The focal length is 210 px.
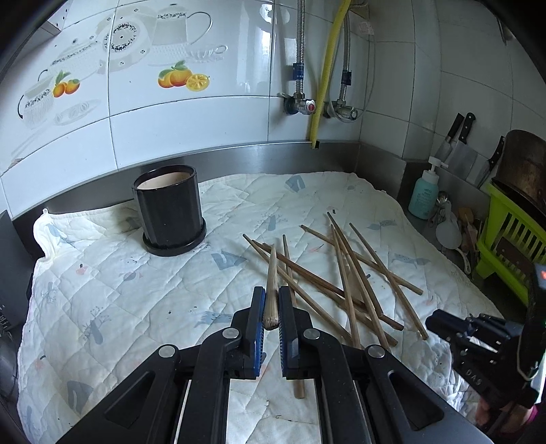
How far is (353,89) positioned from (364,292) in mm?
550

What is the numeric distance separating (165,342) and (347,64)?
64.1 cm

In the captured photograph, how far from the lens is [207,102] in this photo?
1.089ft

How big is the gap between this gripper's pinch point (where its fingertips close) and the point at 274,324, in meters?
0.033

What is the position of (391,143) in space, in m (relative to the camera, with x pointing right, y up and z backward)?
(0.338, 0.266, -0.485)

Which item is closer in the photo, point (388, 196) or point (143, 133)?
point (143, 133)

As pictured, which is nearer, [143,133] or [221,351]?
[221,351]

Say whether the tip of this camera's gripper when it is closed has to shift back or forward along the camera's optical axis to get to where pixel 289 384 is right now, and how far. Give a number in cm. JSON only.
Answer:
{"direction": "forward", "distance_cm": 3.1}

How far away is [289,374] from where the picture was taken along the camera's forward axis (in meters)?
0.066

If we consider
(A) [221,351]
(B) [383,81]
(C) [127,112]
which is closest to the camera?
(A) [221,351]

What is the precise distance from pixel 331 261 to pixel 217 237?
18.4cm

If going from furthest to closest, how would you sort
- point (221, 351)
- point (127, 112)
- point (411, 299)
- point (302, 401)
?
point (127, 112) → point (411, 299) → point (302, 401) → point (221, 351)

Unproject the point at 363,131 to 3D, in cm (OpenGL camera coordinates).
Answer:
(28.4, 33.2, -55.5)

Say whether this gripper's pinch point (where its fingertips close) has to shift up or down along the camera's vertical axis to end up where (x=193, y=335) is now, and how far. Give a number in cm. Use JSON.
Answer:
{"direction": "down", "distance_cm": 7.1}

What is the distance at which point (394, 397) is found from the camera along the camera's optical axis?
0.135 ft

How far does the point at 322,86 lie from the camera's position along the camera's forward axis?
1.295 feet

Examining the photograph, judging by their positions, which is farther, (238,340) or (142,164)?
(142,164)

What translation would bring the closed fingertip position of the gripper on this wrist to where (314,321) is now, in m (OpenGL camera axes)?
(0.046, -0.059, -0.089)

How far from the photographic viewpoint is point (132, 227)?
0.341m

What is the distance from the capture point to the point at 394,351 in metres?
0.181

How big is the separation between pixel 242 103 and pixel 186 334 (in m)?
0.419

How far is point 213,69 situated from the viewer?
11.58 inches

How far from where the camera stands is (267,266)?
289mm

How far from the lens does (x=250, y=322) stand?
87mm

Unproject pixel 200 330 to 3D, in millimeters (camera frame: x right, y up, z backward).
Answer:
(-80, -101, -203)

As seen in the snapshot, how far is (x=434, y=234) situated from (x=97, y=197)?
28.73 inches

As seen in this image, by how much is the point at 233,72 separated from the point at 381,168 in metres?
0.462
